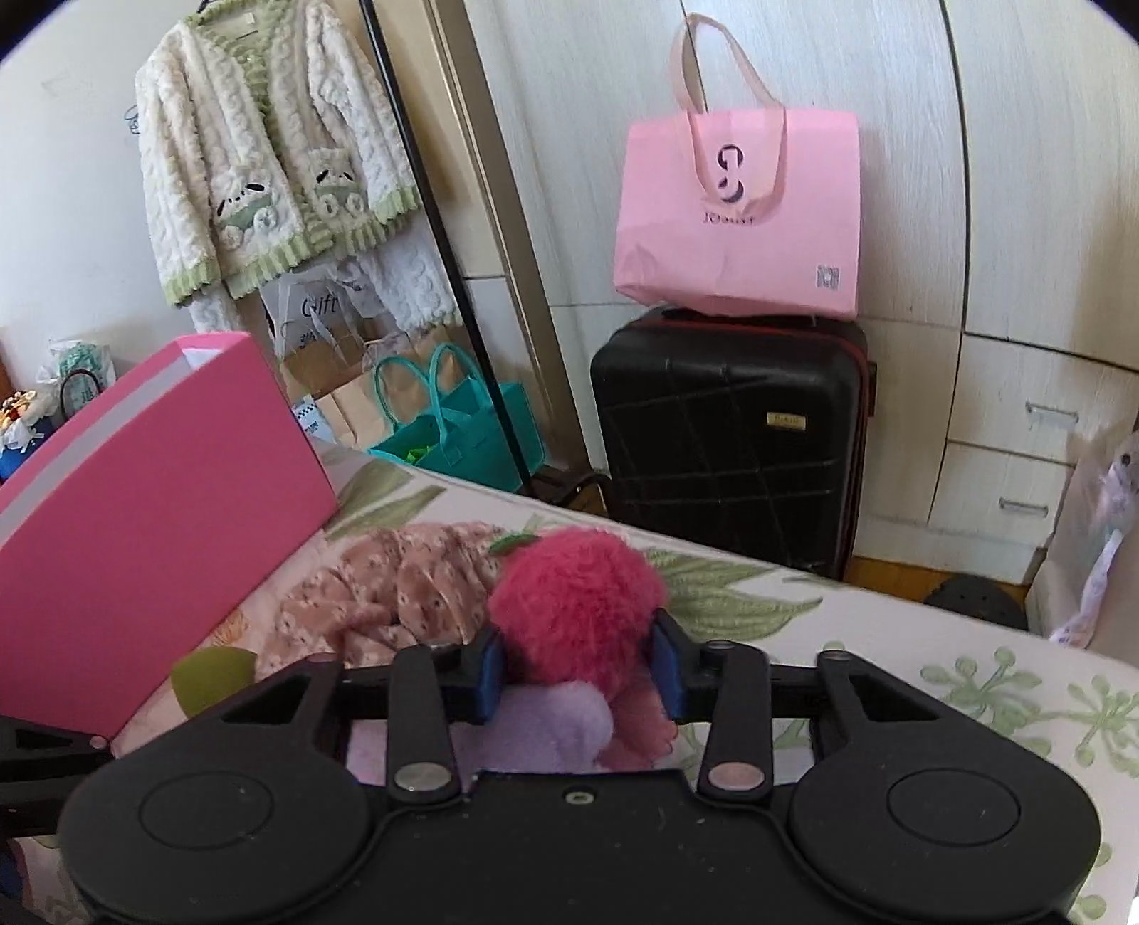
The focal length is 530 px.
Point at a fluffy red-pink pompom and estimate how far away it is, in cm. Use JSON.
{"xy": [575, 598], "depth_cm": 12.0}
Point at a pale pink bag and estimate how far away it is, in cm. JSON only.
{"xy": [741, 207], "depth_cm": 53.5}
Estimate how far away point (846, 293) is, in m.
0.49
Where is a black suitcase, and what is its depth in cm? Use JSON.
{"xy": [733, 425], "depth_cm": 61.9}
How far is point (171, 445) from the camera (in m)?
0.18
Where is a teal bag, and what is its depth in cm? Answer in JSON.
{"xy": [456, 438], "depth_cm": 93.0}
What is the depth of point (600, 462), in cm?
113.7
